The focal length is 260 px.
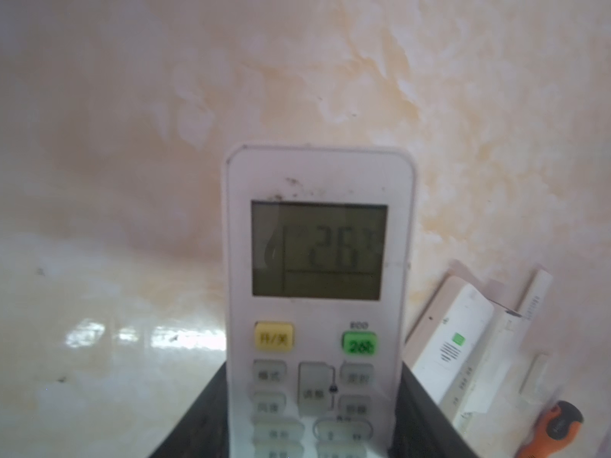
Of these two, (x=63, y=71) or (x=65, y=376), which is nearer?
(x=63, y=71)

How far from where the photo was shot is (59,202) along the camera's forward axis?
0.10 metres

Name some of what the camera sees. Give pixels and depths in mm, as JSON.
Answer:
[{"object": "display remote", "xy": [319, 245], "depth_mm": 70}]

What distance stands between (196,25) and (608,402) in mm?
765

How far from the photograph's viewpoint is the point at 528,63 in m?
0.18

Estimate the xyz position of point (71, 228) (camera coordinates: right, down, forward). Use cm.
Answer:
(-9.5, 0.0, 10.6)

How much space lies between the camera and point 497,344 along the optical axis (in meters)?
0.21

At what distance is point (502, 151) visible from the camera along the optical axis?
0.632 feet

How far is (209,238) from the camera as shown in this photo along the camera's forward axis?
12.7 centimetres

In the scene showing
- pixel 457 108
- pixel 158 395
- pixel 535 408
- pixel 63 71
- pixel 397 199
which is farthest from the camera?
pixel 535 408

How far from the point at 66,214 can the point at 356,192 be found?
115 millimetres

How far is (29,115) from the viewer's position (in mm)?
93

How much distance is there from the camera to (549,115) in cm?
20.4

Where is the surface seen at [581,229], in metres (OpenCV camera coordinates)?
(0.294, 0.000, 0.266)

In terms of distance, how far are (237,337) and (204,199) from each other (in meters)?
0.07

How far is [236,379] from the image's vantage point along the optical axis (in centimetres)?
7.9

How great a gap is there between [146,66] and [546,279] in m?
0.35

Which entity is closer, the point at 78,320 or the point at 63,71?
the point at 63,71
